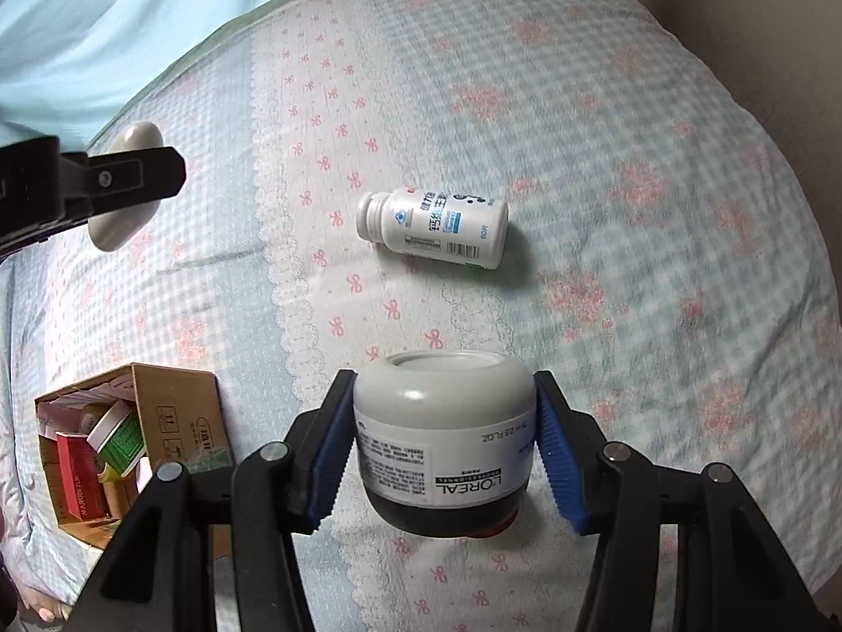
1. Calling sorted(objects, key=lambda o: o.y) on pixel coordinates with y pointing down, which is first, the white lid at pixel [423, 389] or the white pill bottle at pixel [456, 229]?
the white pill bottle
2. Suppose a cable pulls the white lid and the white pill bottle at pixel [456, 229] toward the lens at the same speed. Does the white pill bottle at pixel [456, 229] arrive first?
no
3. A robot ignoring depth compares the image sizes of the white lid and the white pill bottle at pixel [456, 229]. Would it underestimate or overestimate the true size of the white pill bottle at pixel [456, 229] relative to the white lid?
underestimate
